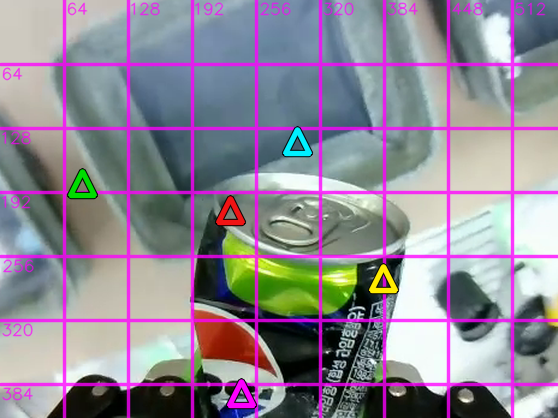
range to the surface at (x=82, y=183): 41.7 cm
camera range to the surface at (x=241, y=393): 10.8 cm
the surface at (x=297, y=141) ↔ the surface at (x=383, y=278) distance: 34.2 cm
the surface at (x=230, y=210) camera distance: 11.4 cm
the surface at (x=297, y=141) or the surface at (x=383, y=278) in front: the surface at (x=383, y=278)
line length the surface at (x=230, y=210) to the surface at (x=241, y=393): 4.9 cm
